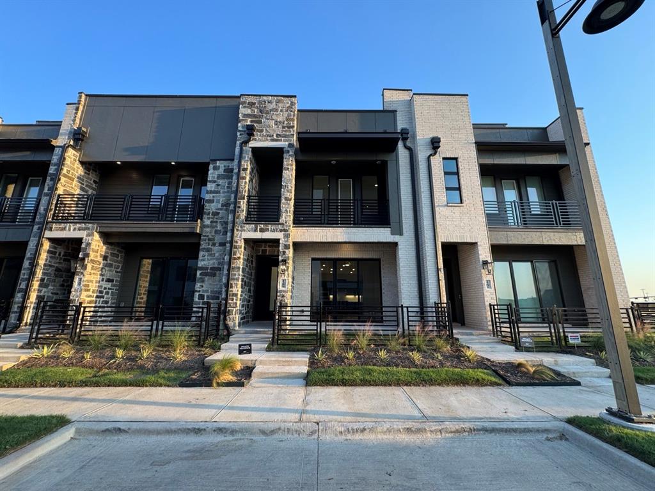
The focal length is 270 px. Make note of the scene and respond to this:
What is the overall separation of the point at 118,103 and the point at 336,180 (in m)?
9.96

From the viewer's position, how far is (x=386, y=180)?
1100cm

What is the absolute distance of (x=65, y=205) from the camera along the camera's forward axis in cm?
1033

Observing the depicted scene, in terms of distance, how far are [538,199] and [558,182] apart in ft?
4.06

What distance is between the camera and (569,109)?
4152mm

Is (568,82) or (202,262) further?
(202,262)

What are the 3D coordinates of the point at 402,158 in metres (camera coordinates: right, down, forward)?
(3.07, -3.57, 10.96)

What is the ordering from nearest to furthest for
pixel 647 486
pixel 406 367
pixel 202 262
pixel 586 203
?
1. pixel 647 486
2. pixel 586 203
3. pixel 406 367
4. pixel 202 262

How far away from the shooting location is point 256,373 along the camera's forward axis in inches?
227

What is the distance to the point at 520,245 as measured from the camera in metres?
11.2

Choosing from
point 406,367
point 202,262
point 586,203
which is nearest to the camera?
point 586,203

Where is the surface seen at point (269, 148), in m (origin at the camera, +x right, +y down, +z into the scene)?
(-2.28, -3.85, 10.51)

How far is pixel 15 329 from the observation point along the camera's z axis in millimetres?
8930

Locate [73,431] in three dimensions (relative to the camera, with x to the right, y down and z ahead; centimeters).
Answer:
(-338, 248, 354)

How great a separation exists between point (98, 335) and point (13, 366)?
5.19ft

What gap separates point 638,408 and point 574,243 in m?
8.90

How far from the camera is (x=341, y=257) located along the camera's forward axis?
11.3 metres

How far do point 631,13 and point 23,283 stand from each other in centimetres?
1681

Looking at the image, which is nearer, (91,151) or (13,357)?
(13,357)

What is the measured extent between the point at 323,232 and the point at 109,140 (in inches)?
387

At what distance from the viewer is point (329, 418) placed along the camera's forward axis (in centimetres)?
385

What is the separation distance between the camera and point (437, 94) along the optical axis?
448 inches
